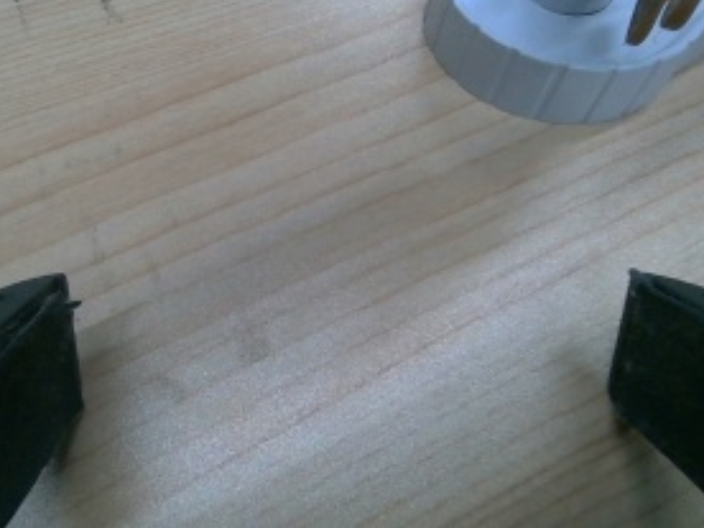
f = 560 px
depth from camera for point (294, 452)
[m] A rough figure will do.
The depth is 0.09 meters.
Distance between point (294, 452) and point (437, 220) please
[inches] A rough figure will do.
My estimate is 2 inches.
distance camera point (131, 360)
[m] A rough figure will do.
About 0.09 meters.
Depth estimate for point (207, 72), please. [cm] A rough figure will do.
12 centimeters or so.
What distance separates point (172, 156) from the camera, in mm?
Its depth is about 113 millimeters.
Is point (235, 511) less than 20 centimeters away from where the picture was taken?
yes
